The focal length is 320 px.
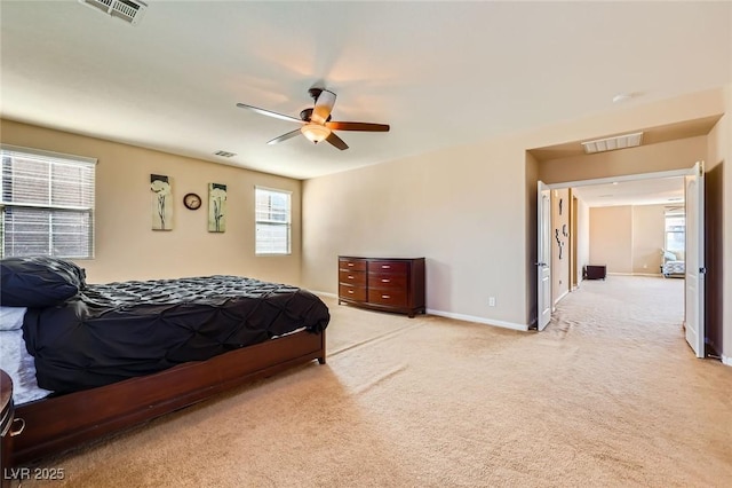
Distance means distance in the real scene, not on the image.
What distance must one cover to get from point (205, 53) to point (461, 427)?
320cm

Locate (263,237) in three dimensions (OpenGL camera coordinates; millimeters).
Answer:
(-2083, 128, -6461)

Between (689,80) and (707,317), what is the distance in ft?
8.18

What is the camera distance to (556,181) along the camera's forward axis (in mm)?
4457

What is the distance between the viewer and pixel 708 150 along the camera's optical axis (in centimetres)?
343

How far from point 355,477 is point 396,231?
4199 mm

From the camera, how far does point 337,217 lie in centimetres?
641

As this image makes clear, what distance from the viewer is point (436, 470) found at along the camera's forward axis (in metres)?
1.61

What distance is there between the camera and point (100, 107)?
11.0ft

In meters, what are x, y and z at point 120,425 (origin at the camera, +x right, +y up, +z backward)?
(-1.43, -1.05, -1.85)

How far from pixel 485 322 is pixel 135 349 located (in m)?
3.99

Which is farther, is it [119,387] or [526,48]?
[526,48]

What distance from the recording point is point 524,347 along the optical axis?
344cm

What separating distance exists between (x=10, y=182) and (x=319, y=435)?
4.70 metres

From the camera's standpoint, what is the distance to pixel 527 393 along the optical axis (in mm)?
2410

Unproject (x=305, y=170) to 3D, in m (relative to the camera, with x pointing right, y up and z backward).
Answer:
(-1.16, 1.43, -6.15)

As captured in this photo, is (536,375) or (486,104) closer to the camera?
(536,375)

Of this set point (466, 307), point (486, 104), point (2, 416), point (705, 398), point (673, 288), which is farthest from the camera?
point (673, 288)

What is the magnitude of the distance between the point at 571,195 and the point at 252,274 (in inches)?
286

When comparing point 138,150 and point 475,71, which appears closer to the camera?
point 475,71

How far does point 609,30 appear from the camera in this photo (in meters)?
2.15

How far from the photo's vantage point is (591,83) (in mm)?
2846

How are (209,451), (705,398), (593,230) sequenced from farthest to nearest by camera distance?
(593,230), (705,398), (209,451)
